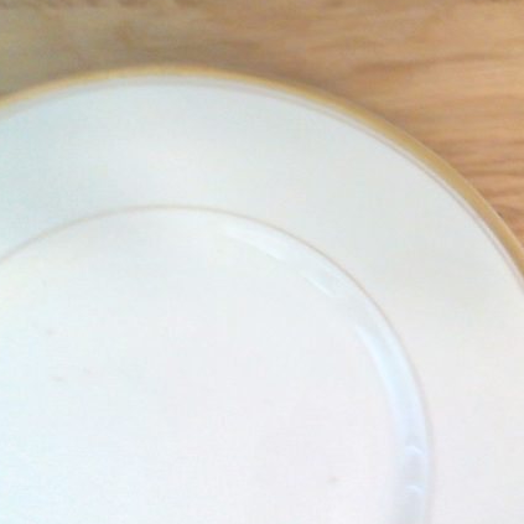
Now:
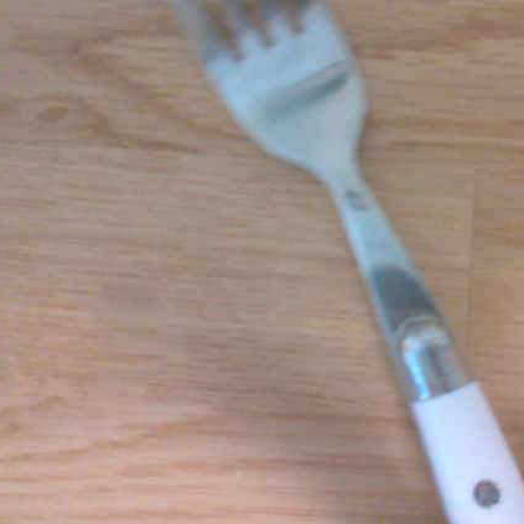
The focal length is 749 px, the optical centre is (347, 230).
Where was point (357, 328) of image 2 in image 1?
out of view
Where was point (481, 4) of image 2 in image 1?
out of view
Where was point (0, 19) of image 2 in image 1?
out of view
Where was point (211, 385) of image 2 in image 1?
out of view
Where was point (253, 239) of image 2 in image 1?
out of view
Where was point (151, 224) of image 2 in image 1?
out of view
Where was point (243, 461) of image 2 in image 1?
out of view
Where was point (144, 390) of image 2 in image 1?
out of view
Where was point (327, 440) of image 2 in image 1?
out of view
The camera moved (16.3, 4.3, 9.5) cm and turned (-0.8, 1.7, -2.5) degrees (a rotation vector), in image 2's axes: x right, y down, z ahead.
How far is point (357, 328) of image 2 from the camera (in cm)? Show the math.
Same point in image 1: out of view, so can't triangulate
Estimated depth ≈ 15.5 cm
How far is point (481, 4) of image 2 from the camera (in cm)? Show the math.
Same point in image 1: out of view, so can't triangulate
Estimated depth ≈ 15.5 cm
